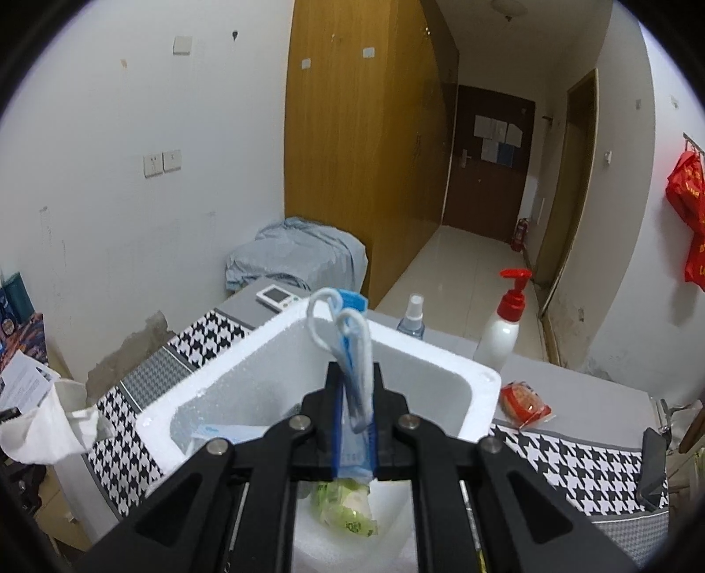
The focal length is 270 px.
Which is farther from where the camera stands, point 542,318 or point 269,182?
point 542,318

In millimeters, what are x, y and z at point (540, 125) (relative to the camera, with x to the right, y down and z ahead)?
(2340, -2175, 2218)

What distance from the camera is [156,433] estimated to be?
0.357 ft

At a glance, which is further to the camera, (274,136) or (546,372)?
(274,136)

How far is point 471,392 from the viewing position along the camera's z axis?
0.500 feet

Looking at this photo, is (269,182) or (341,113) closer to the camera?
(341,113)

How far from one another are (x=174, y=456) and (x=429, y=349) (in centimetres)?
17.6

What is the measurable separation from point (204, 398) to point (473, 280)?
95.85 inches

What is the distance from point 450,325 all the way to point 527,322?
0.675 meters

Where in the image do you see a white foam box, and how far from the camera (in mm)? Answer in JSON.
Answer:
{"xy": [440, 366], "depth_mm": 172}

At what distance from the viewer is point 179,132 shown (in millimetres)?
751

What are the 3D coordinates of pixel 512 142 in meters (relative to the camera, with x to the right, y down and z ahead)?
(2.016, -1.994, 2.547)

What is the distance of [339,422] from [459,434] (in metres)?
0.084

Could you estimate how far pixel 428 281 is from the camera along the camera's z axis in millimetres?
2181

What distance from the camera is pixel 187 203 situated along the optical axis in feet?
3.070

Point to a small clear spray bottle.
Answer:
(412,320)

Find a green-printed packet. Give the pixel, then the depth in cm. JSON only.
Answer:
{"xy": [347, 507], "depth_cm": 16.1}

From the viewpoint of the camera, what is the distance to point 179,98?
0.670m

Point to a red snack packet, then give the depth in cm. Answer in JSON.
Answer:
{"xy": [523, 403], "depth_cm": 29.4}

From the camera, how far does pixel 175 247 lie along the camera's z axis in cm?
95.8

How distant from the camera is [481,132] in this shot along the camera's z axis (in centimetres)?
267.2

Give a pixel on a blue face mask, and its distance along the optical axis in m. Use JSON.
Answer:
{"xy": [352, 352], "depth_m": 0.098}
